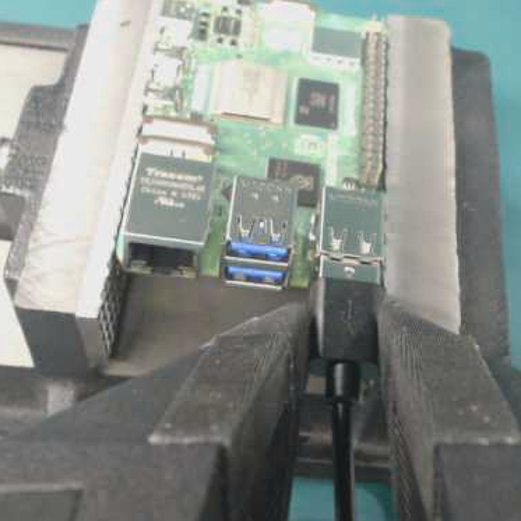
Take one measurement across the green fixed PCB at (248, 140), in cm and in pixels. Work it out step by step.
Physical size ≈ 5.5 cm
Opposite edges: (143, 126), (382, 158)
Size in pixels = √((382 - 143)² + (158 - 126)²) = 241 px
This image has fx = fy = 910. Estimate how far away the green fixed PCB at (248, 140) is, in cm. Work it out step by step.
Depth = focal length × physical size / size in pixels = 910 × 5.5 / 241 = 20.8 cm
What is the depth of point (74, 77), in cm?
21.9
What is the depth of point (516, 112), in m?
0.312
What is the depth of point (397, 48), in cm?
24.1
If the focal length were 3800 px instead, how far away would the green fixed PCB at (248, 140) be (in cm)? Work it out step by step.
Depth = focal length × physical size / size in pixels = 3800 × 5.5 / 241 = 86.7 cm
